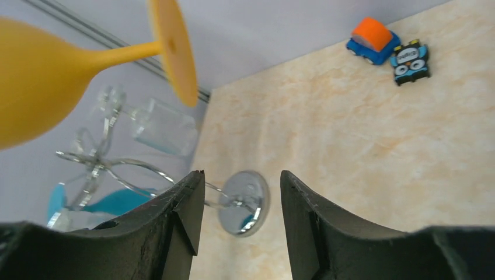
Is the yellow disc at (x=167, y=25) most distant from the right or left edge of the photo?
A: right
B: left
A: right

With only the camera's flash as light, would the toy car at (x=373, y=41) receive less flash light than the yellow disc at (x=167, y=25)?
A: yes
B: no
A: yes

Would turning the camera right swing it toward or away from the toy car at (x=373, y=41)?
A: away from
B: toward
B: toward

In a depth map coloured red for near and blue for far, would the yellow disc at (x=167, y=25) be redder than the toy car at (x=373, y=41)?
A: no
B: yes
B: yes

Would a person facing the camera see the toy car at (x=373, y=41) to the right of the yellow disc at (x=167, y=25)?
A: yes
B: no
B: no

